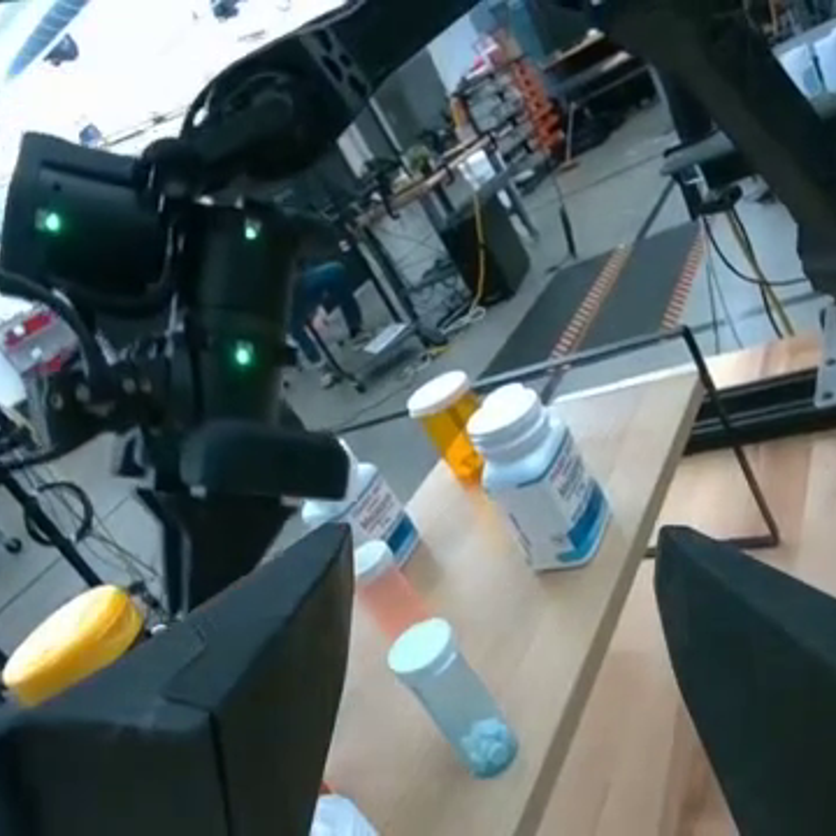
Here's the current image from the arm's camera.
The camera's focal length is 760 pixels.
(1) For a two-finger grasp, how wide is the white bottle near (542,486) in m? Round it. Number only.
Solution: 0.05
(2) Report the longest visible dimension of the white bottle near (542,486). (Unit: m) Round it. Number only.
Solution: 0.09
(3) Give me the depth of the white bottle near (542,486). (Unit: m) Round it. Number only.
Solution: 0.35
(4) Is it the yellow cap near (89,630) or the white cap near (440,393) that's farther from the camera?
Solution: white cap
